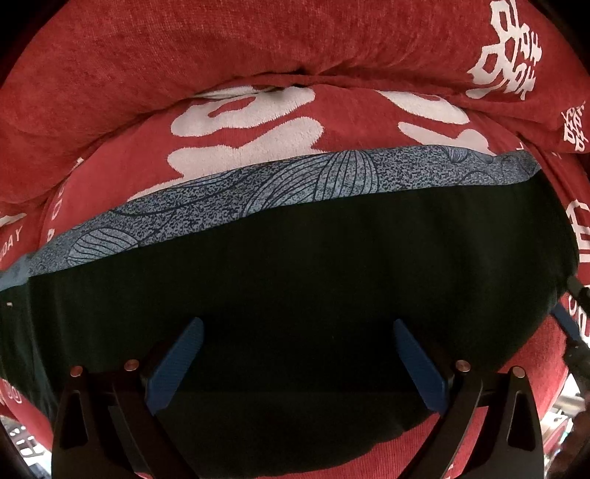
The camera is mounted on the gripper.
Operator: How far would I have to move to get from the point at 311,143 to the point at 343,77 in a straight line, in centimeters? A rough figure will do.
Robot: They're about 9 cm apart.
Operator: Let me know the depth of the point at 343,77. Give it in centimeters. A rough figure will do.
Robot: Maybe 16 cm.
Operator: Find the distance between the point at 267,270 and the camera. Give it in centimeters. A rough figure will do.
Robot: About 11 cm from the camera.
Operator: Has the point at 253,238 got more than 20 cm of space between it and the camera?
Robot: No.
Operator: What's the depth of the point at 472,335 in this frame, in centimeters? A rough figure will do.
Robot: Roughly 10 cm from the viewpoint.
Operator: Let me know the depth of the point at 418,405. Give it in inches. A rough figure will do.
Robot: It's about 3 in away.
